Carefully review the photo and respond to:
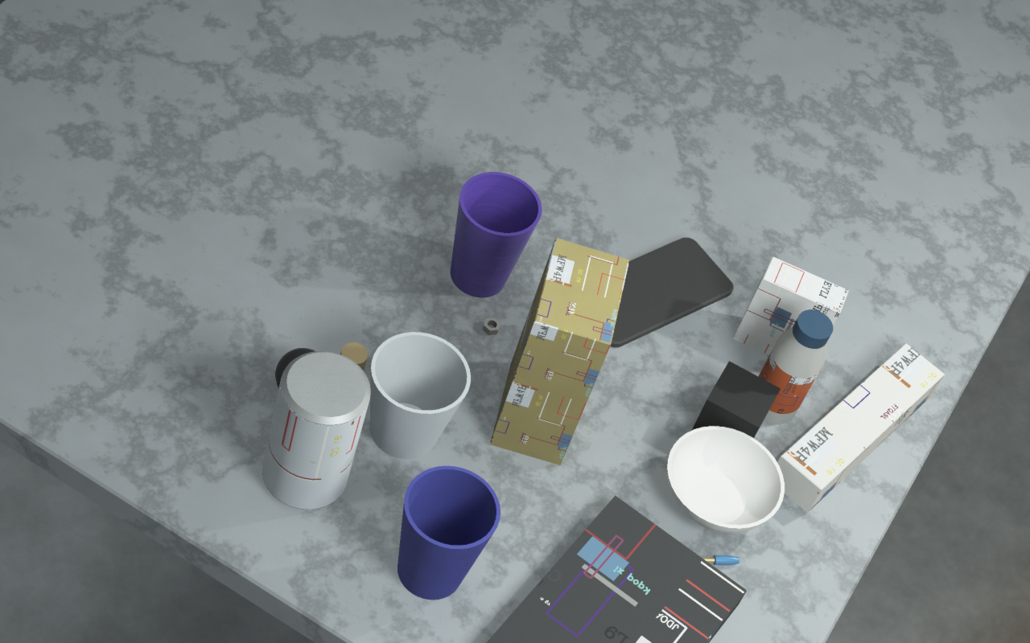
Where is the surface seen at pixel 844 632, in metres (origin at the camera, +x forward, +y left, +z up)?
(2.502, -0.409, -0.387)

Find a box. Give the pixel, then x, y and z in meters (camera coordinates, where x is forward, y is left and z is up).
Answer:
(785, 304), at (1.685, -0.226, 0.014)

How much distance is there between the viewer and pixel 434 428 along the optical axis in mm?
1551

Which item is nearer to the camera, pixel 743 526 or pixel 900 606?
pixel 743 526

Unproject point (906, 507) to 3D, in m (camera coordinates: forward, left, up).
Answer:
(2.644, -0.513, -0.244)

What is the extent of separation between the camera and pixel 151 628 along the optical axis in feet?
7.551

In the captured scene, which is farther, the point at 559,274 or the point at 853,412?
the point at 853,412

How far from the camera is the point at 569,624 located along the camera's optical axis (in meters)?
1.501

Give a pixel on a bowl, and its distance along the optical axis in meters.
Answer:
(724,479), 1.639 meters

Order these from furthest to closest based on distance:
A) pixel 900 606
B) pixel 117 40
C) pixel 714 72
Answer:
pixel 900 606 > pixel 714 72 > pixel 117 40

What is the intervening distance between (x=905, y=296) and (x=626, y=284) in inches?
10.46

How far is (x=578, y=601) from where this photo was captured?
1.516 metres

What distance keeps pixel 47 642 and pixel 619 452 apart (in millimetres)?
910

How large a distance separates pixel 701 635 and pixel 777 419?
0.240 m

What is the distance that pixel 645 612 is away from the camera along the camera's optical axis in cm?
152.3

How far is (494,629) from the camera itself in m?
1.511

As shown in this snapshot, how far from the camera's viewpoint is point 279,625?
2.339 m

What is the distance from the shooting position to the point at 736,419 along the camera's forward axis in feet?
5.343

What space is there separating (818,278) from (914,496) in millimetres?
1044
